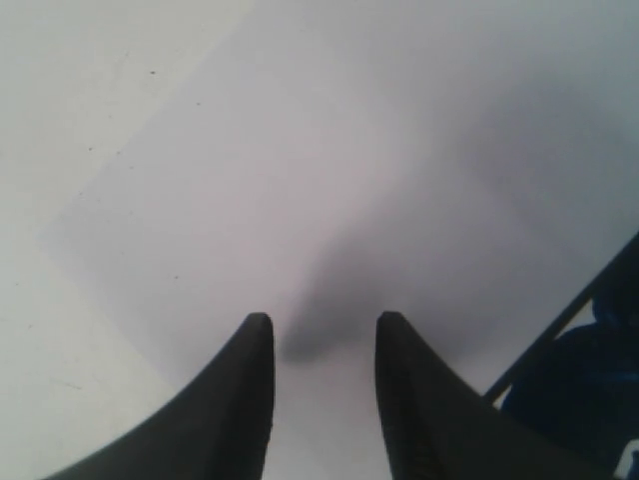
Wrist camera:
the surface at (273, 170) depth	14 centimeters.
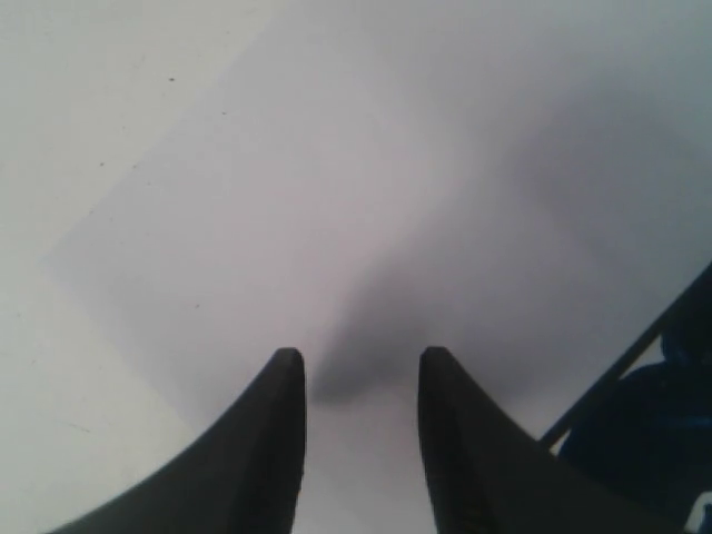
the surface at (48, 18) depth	15 centimeters.
